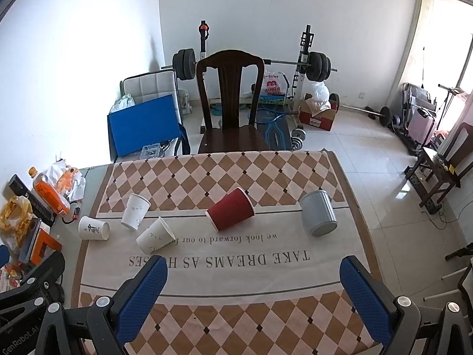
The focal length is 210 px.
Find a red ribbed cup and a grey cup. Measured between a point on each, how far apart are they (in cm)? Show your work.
Red ribbed cup: pixel (231, 209), depth ≈ 50.4 cm
Grey cup: pixel (318, 213), depth ≈ 50.6 cm
Offset in the image plane ≈ 21.9 cm
Depth offset = 50.6 − 50.4 = 0.2 cm
Straight-line distance = √(offset in the image plane² + depth offset²) = √(21.9² + 0.2²) = 21.9 cm
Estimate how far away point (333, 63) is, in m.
1.94
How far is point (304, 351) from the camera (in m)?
0.36
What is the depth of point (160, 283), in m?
0.10
